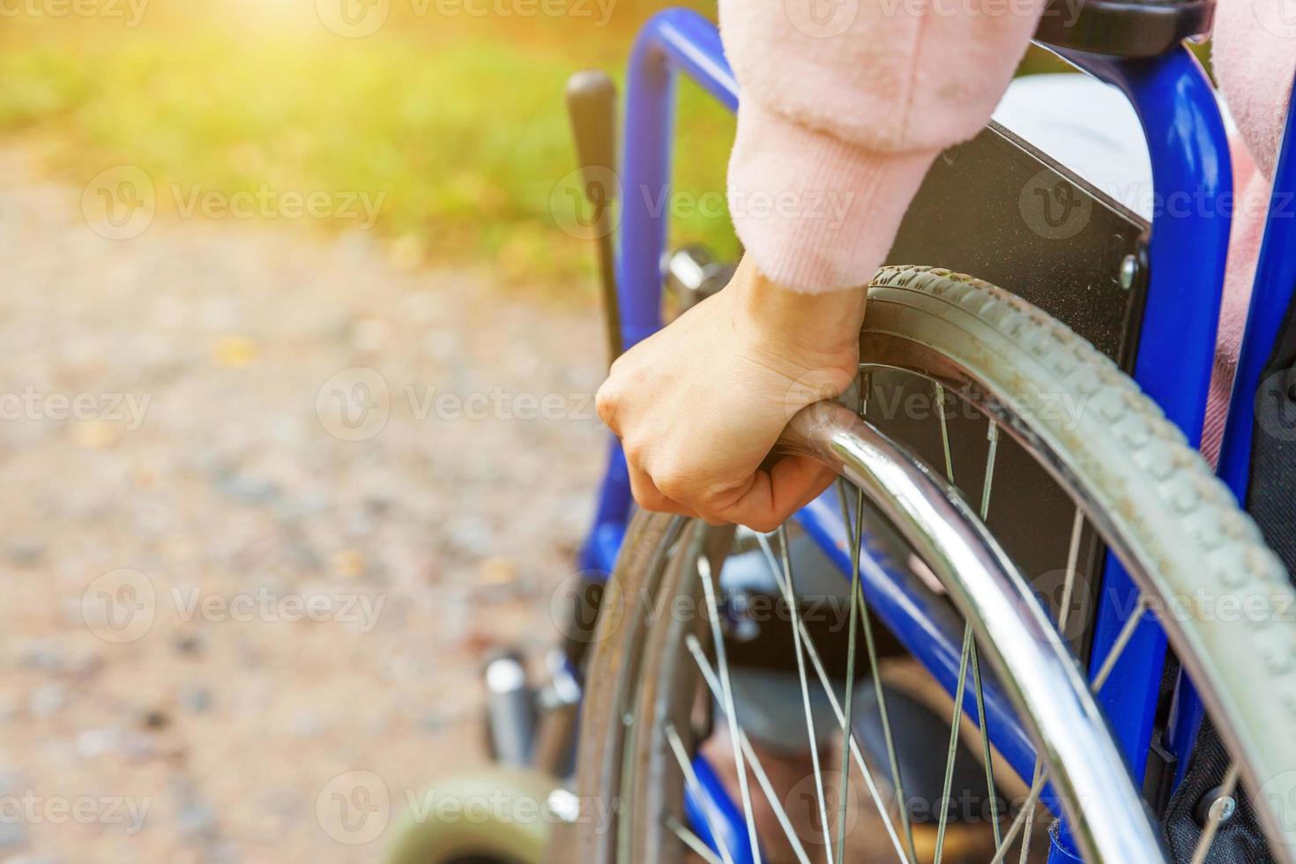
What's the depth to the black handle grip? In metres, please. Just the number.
1.39
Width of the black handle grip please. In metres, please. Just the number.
0.03
